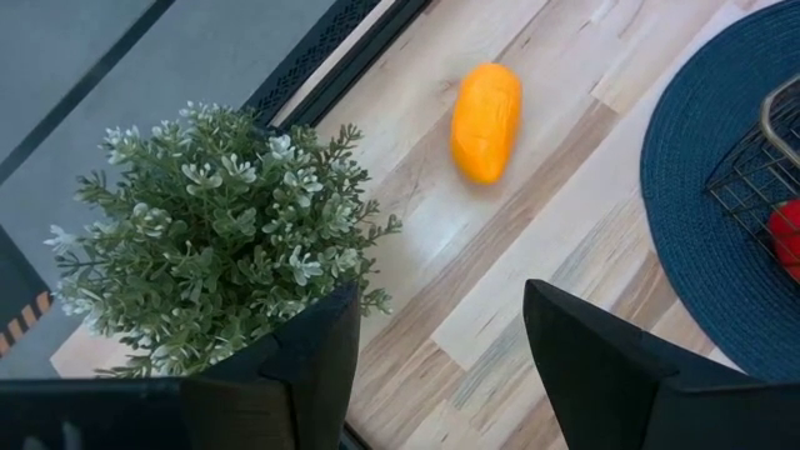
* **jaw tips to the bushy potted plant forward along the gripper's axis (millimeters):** 93
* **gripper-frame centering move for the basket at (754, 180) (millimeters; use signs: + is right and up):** (290, -23)
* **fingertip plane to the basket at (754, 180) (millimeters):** 242
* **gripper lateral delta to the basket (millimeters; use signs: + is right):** 290
